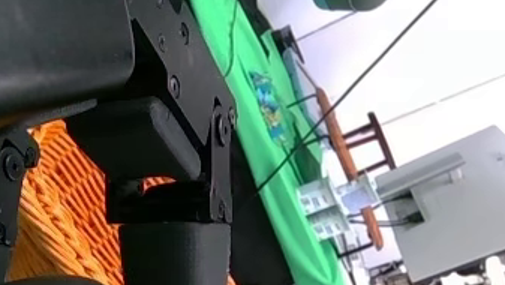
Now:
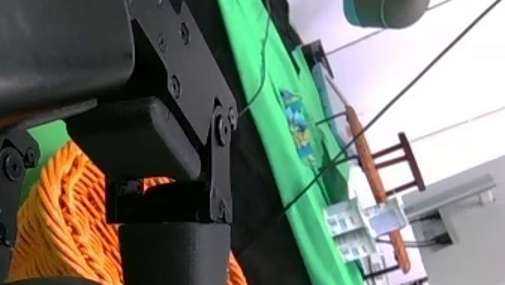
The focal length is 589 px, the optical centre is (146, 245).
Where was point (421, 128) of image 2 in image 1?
[390, 109]
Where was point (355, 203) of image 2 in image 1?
[327, 181]
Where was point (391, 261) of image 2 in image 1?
[365, 239]
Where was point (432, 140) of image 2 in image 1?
[402, 121]
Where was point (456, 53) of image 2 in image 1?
[423, 35]
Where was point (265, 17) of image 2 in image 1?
[233, 0]
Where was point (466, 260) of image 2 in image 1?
[439, 236]
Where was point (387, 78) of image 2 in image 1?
[356, 62]
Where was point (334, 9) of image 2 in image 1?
out of view
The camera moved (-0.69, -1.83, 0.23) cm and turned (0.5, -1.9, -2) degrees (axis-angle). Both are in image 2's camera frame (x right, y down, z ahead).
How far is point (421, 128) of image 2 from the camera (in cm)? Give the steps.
Match in image 1: (390, 109)
Lens distortion: small
Corrected for the turn = (390, 109) rotated by (-0.5, 1.9, 2) degrees = (417, 122)
Disparity in y = 122 - 128 = -6 px, too small to triangulate
Depth by eye: about 192.7 cm
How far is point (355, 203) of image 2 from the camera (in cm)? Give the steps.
Match in image 1: (327, 181)
Lens distortion: small
Corrected for the turn = (327, 181) rotated by (-0.5, 1.9, 2) degrees = (350, 192)
Disparity in y = 192 - 203 = -11 px
Pixels from centre = 192 - 245 = -53 px
Depth = (focal length * move down - pixels from centre * move ahead) / disparity = (589 * (-1.83) - (-53) * 0.23) / (-11) = (-1077.87 - (-12.19)) / (-11) = -1065.68 / (-11) = 96.9 cm
